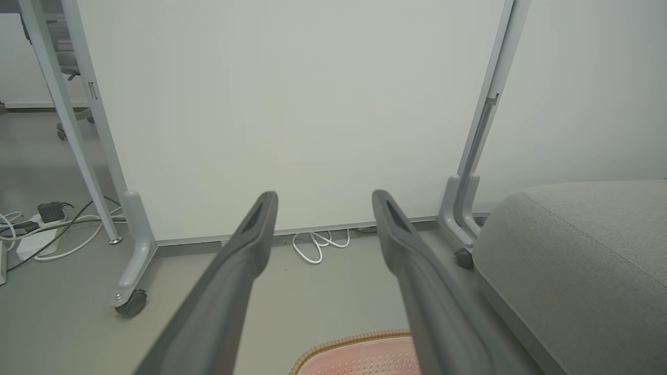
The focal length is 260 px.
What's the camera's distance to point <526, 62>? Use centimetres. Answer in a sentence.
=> The camera is separated from point <526, 62> by 70.6 centimetres.
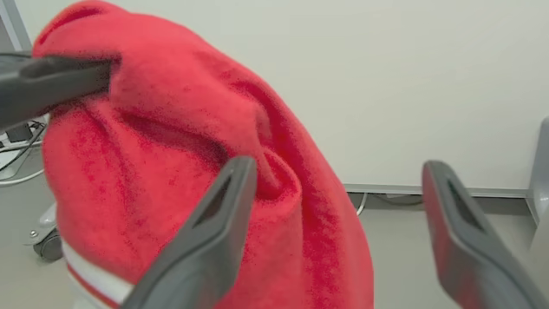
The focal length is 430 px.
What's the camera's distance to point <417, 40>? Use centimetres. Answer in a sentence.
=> The camera is separated from point <417, 40> by 65.5 centimetres.
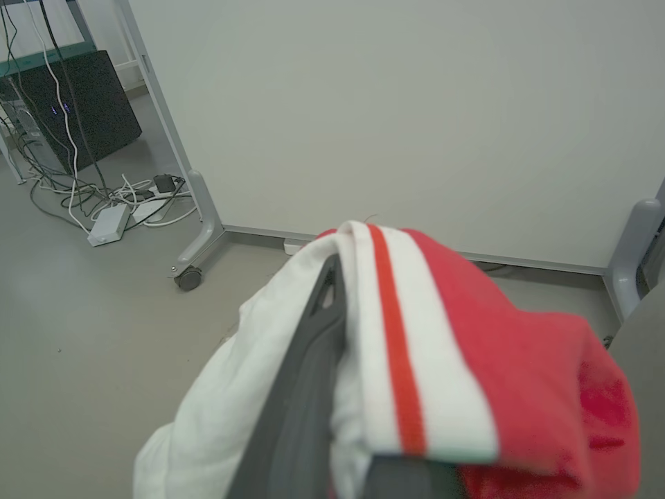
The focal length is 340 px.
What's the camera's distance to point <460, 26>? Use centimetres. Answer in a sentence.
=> The camera is separated from point <460, 26> by 48.4 centimetres.
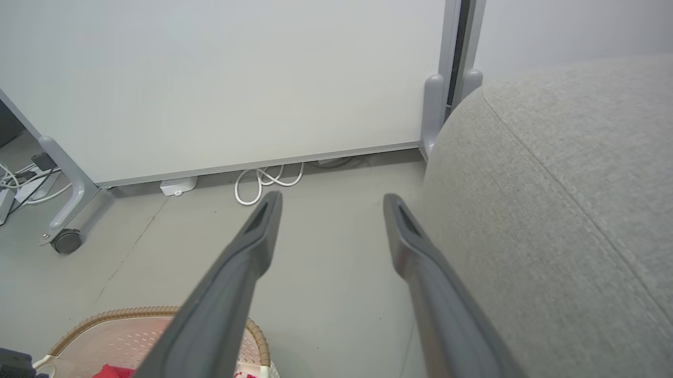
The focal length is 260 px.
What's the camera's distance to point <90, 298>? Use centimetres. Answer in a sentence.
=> The camera is separated from point <90, 298> by 52.6 centimetres.
